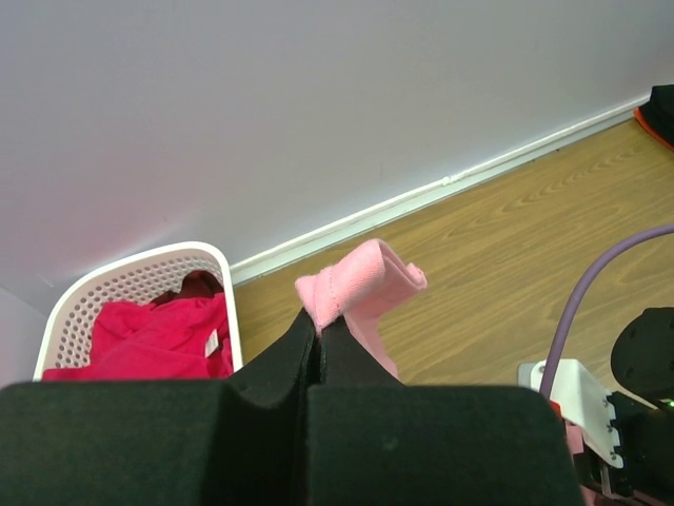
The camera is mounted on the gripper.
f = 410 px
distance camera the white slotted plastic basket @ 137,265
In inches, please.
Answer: 21.9 in.
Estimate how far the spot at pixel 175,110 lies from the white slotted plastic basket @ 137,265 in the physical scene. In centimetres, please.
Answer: Looks like 22.3 cm.
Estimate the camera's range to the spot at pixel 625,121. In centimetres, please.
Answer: It's roughly 67.8 cm from the lens.
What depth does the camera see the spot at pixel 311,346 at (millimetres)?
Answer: Estimated at 100 mm.
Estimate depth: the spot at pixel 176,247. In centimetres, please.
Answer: The spot at pixel 176,247 sits about 55.1 cm away.
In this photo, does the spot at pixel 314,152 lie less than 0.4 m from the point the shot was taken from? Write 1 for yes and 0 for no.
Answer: 0
